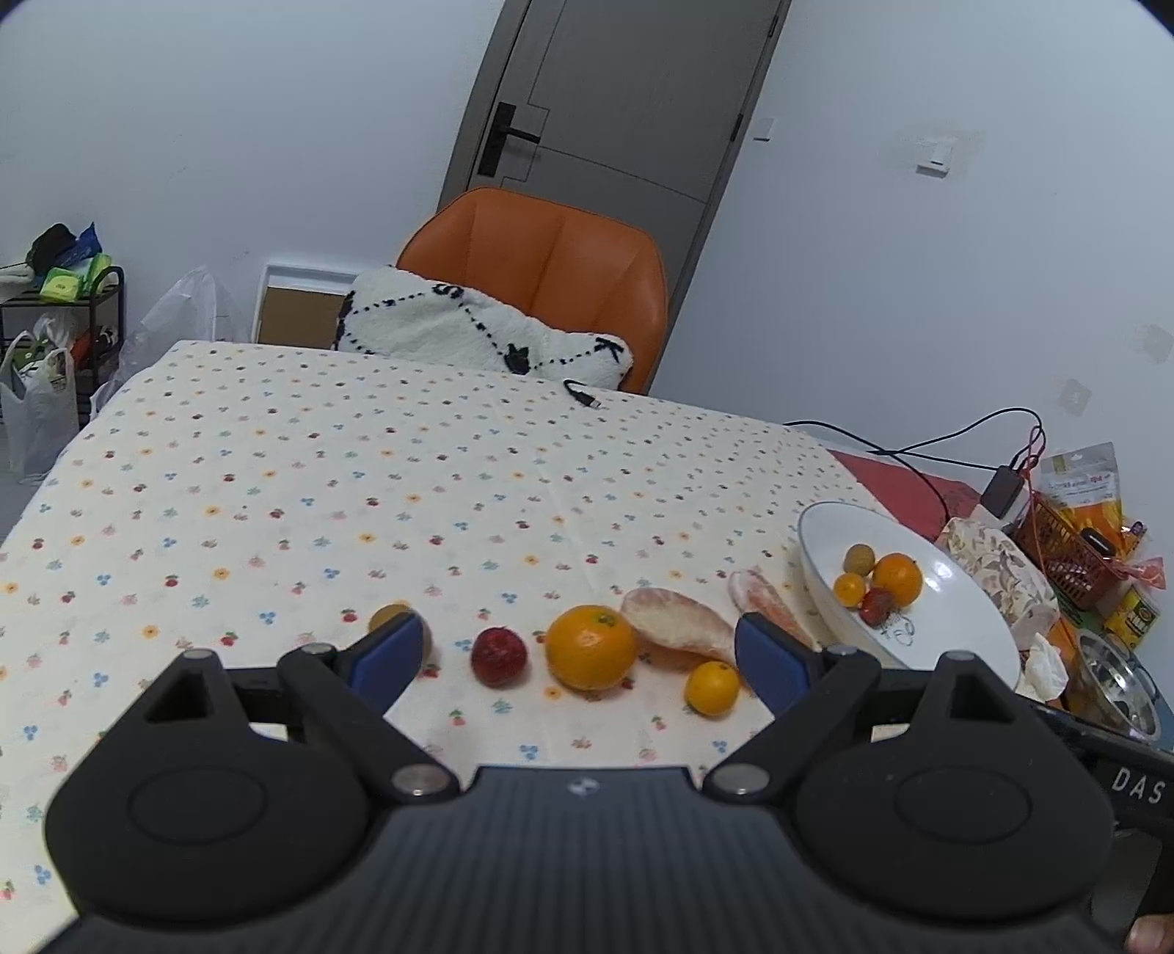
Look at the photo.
Which side of the frame, left or right, holds the plate at column 976, row 630? Answer: right
If the image were rotated 90 degrees clockwise, would the long peeled citrus segment at column 678, row 632 be above or below the red fruit at column 499, row 654? Answer: below
Numbering them 1 and 2 from the left in this photo, which gets number 1, the red fruit at column 499, row 654 or the small orange at column 712, row 688? Answer: the red fruit
